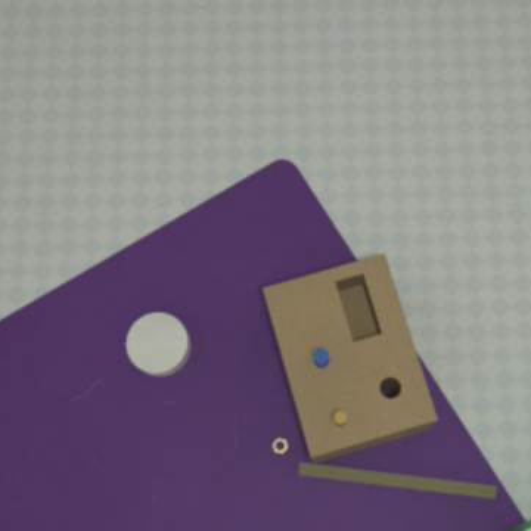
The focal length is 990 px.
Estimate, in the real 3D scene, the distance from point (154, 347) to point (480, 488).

Approx. 25.3cm

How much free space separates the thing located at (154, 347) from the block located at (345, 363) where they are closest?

Approx. 6.2cm

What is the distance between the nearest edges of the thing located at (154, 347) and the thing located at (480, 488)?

Approx. 11.1cm

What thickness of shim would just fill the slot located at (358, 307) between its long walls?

Approx. 2.0cm

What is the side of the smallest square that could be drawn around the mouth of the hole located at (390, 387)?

Approx. 1.4cm

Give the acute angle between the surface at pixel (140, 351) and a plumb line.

Approx. 90 deg

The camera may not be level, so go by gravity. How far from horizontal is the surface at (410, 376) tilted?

Approx. 0 deg

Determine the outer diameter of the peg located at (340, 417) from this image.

Approx. 0.8cm

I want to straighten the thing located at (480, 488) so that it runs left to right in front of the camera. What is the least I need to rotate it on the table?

Approx. 8 deg

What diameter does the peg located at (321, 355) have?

Approx. 1.0cm

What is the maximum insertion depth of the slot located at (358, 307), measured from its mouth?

Approx. 3.3cm

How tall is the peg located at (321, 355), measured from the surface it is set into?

Approx. 2.1cm

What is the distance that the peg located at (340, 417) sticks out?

Approx. 3.0cm

